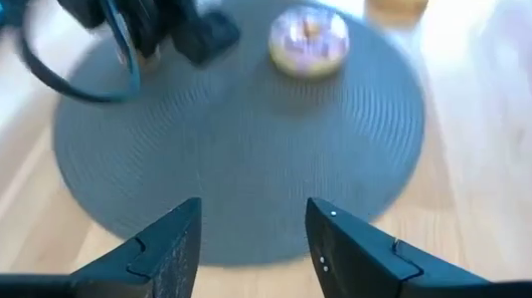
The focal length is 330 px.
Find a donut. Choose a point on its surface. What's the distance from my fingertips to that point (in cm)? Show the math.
Where the fingertips would meet: at (256, 215), depth ≈ 11.0 cm
Donut: at (309, 29), depth ≈ 34.1 cm
Ahead = object depth - fingertip depth = 34.1 - 11.0 = 23.1 cm
Right of the fingertips ≈ 7.7 cm
Down from the fingertips ≈ -15.5 cm
Straight-line distance = sqrt(ahead^2 + right^2 + down^2) = sqrt(23.1^2 + 7.7^2 + (-15.5)^2) = 28.9 cm
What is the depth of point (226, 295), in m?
0.231
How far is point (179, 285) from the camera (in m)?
0.075
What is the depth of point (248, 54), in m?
0.374
